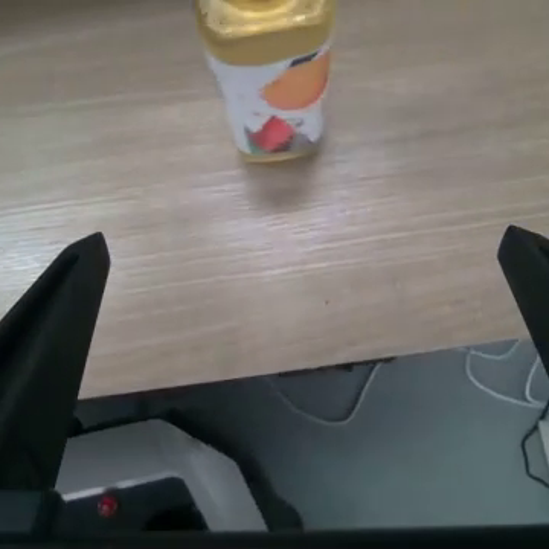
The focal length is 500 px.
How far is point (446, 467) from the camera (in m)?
1.023
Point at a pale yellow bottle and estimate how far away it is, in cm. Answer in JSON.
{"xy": [267, 35], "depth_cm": 21.2}
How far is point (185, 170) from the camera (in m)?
0.350
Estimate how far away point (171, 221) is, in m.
0.345
